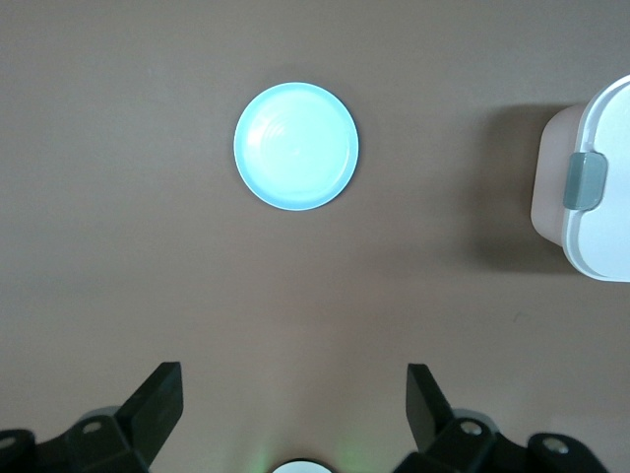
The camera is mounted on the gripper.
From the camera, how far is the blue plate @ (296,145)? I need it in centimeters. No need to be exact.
The blue plate @ (296,145) sits about 58 centimeters away.

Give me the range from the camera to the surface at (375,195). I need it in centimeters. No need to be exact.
It's roughly 60 centimeters from the lens.

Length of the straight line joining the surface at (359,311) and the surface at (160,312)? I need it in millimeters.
Just about 339 millimeters.

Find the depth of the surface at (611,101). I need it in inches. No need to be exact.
The surface at (611,101) sits about 16 inches away.

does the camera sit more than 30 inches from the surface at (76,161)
no

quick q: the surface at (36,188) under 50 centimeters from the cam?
no

